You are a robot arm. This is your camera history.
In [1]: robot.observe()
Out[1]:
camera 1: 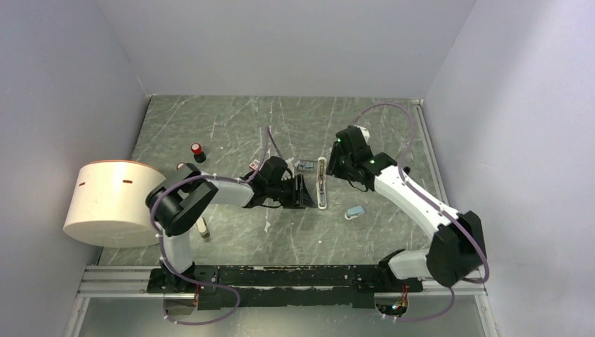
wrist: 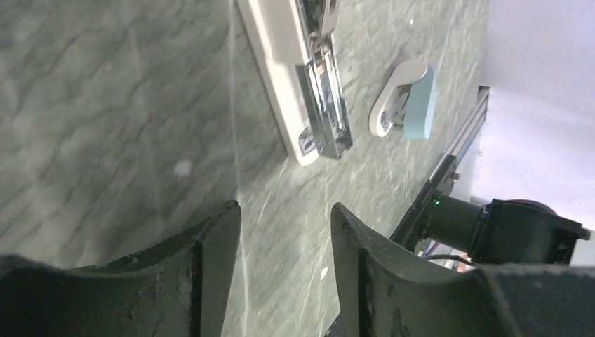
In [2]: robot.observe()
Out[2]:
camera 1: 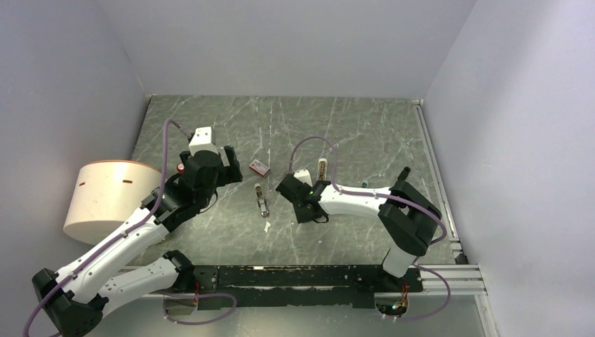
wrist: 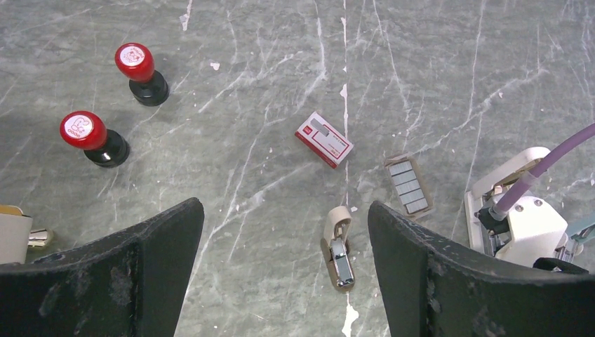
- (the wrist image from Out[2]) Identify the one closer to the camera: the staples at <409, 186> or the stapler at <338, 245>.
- the stapler
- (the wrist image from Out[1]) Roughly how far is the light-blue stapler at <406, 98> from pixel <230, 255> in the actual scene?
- 17.9 centimeters
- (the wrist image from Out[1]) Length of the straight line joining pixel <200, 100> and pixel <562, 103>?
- 59.7 centimeters
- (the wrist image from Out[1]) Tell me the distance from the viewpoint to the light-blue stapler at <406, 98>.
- 23.1 centimeters
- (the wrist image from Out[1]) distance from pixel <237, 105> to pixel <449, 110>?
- 35.0 centimeters
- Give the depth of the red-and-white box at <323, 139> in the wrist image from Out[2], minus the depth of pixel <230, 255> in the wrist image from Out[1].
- 26.2 centimeters
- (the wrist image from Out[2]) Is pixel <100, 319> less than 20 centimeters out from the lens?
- yes
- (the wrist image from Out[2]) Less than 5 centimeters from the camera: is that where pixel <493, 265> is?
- no
